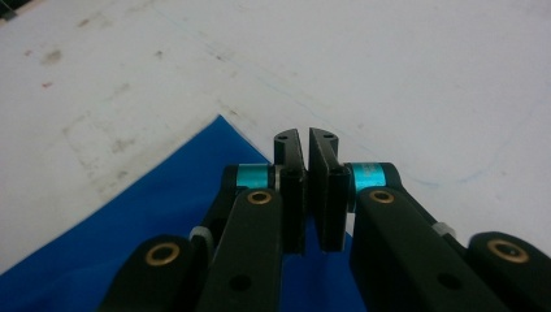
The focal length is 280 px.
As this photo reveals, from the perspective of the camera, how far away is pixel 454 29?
0.226 meters

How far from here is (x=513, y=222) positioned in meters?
0.148

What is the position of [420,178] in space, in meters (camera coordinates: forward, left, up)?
(0.170, -0.088, -0.014)

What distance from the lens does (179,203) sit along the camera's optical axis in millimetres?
195

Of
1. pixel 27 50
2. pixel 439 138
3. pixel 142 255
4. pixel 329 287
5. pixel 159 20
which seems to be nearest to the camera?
pixel 142 255

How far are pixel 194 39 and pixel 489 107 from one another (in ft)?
0.885

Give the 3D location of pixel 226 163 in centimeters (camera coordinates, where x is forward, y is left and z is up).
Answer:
(20.1, 3.4, -0.5)

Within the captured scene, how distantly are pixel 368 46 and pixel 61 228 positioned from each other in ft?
0.921

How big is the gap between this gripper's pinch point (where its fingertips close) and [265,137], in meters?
0.102

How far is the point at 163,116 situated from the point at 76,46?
0.207m

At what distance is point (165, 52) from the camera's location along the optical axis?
0.298m

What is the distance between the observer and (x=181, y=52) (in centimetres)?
29.2

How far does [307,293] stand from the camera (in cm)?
14.8

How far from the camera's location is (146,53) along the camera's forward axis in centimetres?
30.5

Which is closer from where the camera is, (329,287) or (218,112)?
(329,287)

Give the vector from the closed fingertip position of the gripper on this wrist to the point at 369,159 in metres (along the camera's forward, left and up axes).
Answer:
(0.072, -0.053, 0.004)

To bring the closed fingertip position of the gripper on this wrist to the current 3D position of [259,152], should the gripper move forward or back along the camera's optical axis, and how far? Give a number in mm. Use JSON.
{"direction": "forward", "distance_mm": 89}

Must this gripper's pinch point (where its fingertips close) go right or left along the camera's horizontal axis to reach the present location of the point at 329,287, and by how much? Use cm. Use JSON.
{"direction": "right", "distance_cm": 1.9}

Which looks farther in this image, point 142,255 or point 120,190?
point 120,190

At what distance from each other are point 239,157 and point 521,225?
0.546ft

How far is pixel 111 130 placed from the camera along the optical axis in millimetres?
253

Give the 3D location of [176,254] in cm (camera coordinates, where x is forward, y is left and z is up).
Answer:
(5.7, 2.0, -2.0)

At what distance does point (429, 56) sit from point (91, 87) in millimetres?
322

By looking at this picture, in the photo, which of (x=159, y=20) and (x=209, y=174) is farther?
(x=159, y=20)

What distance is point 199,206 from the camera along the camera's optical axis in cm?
19.0

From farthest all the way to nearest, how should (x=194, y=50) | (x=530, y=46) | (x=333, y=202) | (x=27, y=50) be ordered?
(x=27, y=50) → (x=194, y=50) → (x=530, y=46) → (x=333, y=202)

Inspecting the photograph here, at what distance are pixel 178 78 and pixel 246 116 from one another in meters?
0.092
